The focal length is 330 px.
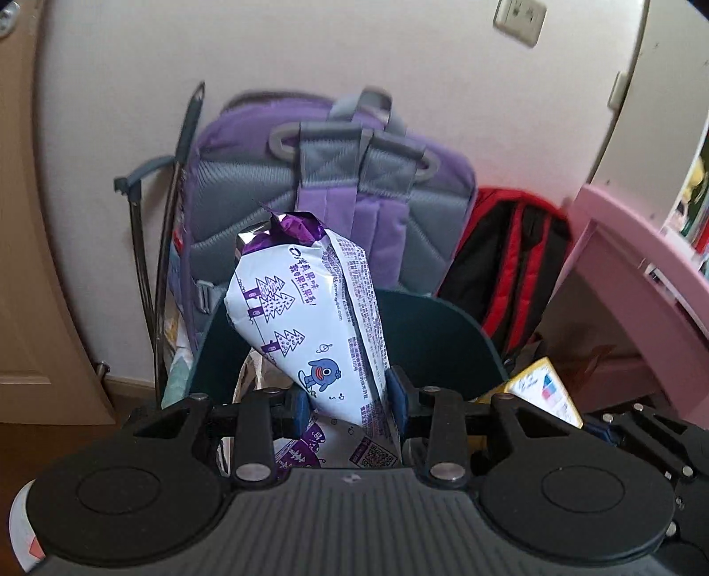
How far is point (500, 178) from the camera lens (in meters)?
0.497

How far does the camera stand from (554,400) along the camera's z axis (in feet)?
0.426

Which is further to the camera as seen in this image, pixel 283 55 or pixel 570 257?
pixel 570 257

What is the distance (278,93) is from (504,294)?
46.7 cm

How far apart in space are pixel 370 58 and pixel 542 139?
0.320m

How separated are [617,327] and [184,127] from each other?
29.35 inches

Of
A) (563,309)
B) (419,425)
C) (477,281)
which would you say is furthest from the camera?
(563,309)

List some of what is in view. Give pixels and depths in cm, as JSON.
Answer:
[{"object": "purple backpack", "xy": [354, 186], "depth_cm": 26.8}, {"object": "dark green bin", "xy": [448, 336], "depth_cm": 29.4}, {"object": "purple-and-white snack bag", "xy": [306, 319], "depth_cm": 11.0}]

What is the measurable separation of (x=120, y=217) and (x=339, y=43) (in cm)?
43.3

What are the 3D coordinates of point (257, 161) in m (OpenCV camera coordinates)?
(-0.075, -0.108, 0.248)

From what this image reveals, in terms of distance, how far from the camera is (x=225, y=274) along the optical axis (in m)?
0.309

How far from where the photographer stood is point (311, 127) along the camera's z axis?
0.761 ft

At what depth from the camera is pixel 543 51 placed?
1.146ft

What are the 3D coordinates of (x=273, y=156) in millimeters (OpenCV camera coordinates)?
(-62, -111, 247)

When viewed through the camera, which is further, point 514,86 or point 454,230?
point 514,86

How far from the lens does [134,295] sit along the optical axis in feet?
1.801

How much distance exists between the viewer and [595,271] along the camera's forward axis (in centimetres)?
48.6

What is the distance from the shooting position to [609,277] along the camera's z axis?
45.3cm
